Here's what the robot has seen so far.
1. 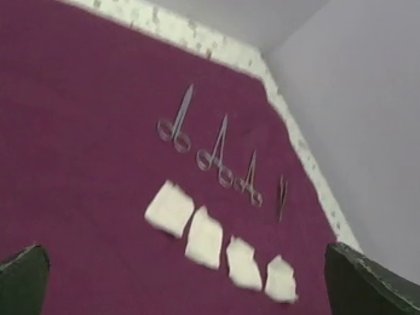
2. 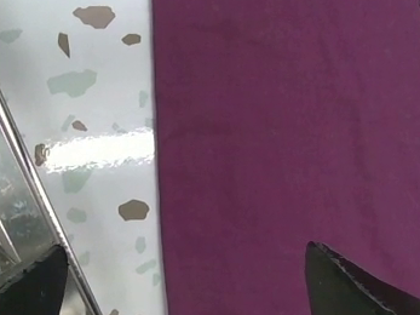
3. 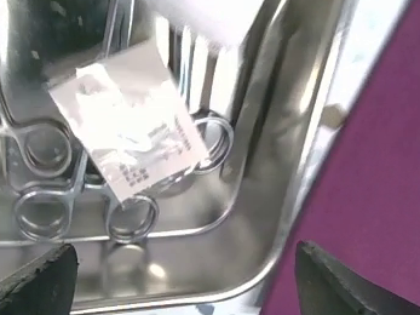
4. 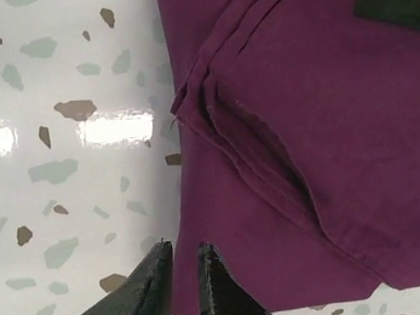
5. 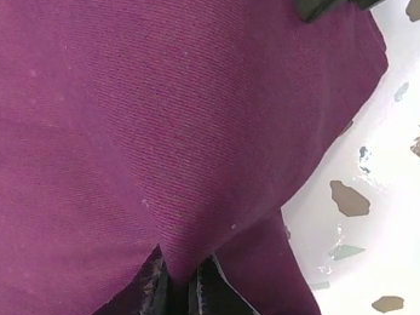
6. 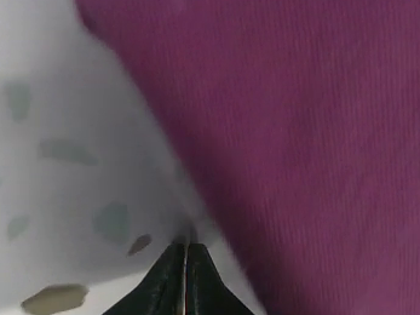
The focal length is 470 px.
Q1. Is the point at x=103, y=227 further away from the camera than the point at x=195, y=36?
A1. Yes.

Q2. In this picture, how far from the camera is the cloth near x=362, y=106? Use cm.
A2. 10.7 cm.

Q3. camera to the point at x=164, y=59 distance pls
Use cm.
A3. 9.4 cm.

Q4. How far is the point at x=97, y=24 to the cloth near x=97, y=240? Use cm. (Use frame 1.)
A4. 35.1 cm.

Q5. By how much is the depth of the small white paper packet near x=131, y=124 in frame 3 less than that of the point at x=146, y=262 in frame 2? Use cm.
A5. 9.1 cm.

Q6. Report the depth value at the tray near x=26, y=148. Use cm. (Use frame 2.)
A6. 25.0 cm.

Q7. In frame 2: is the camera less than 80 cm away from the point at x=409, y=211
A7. Yes.

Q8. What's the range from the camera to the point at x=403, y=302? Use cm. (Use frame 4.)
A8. 38.2 cm.

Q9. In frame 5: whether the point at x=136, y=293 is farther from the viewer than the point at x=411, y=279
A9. No.

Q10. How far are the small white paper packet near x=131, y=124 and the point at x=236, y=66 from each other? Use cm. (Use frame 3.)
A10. 5.5 cm.

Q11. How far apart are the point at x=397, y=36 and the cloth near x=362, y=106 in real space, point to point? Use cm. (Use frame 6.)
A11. 1.6 cm.

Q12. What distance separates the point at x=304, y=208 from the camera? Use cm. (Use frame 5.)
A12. 21.1 cm.

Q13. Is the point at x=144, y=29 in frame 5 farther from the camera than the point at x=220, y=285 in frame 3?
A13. No.

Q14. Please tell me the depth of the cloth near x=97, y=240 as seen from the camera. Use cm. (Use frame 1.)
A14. 46.5 cm.

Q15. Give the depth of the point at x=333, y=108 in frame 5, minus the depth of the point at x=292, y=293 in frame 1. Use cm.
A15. -47.5 cm.

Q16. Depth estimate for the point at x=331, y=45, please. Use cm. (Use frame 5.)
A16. 14.8 cm.

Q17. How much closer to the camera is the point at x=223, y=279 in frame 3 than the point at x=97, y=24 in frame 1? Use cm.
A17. 44.9 cm.

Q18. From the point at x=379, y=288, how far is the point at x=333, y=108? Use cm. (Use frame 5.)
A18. 9.7 cm.

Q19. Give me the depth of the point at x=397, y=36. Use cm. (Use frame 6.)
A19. 10.3 cm.

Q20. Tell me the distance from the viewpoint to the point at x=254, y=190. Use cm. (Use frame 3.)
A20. 24.3 cm.

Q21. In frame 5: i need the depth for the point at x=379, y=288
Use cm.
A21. 21.1 cm.

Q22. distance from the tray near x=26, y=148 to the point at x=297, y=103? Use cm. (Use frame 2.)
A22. 16.8 cm.

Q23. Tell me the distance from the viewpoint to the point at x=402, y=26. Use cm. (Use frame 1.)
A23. 90.0 cm.

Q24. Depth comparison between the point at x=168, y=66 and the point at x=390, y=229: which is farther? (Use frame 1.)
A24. The point at x=390, y=229.

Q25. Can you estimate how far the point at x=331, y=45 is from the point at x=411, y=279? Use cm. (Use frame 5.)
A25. 11.9 cm.

